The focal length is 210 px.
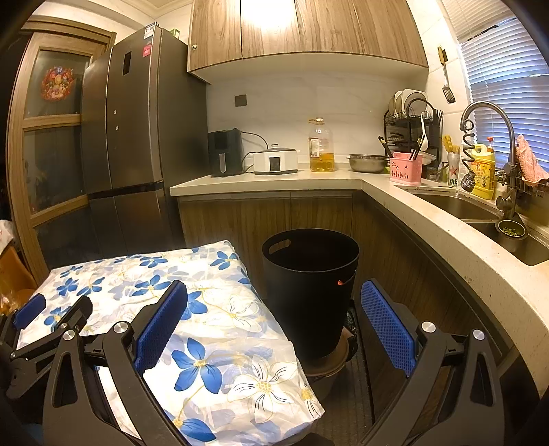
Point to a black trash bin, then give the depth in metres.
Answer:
(311, 292), 0.385 metres

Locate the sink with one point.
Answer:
(480, 213)

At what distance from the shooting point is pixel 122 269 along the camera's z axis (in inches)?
20.10

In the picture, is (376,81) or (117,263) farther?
(376,81)

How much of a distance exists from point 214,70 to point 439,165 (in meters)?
1.485

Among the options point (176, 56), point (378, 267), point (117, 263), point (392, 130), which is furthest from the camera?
point (392, 130)

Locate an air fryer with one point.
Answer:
(225, 153)

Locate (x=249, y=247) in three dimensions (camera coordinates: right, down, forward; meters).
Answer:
(-0.121, 0.118, 1.103)

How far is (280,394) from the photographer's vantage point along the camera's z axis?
21.7cm

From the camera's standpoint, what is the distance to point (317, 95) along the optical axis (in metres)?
1.276

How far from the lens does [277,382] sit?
0.234 meters

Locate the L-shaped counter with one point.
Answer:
[377, 185]

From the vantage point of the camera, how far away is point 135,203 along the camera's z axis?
3.194ft

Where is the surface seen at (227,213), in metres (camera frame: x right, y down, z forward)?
(-0.230, -0.055, 1.059)

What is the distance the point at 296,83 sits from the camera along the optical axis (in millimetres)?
1265

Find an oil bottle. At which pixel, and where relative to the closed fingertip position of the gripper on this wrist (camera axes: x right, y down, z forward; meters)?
(321, 146), offset (0.288, -0.507, 1.064)

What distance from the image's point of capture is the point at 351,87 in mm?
1213

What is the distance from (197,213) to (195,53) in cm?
104.2

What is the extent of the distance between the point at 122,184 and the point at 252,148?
0.911 meters

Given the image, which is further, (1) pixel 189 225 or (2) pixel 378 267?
(1) pixel 189 225

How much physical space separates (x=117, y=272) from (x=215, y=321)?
14.86 inches

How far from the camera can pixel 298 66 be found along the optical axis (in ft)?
3.657
